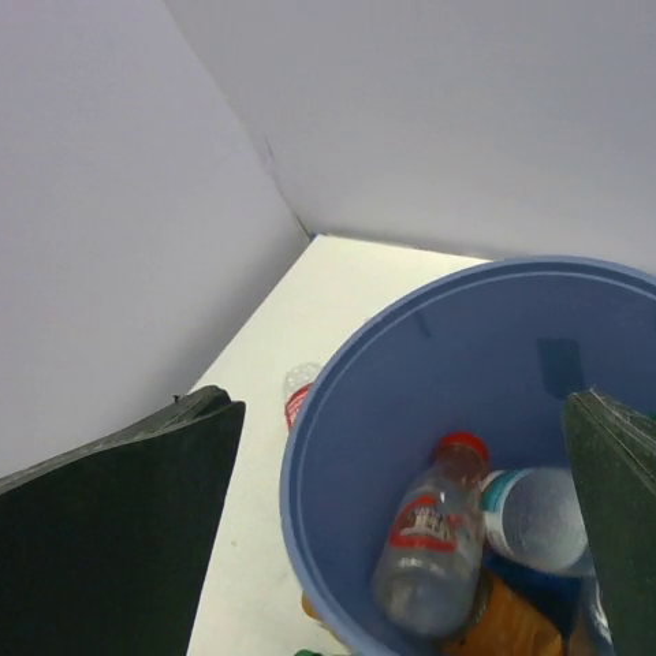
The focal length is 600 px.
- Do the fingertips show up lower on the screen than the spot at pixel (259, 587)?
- No.
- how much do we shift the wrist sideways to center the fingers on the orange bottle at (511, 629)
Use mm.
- Right by 65 millimeters.
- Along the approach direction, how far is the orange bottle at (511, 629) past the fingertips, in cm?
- 1.1 centimeters.
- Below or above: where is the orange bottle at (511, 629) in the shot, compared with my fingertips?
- Below.
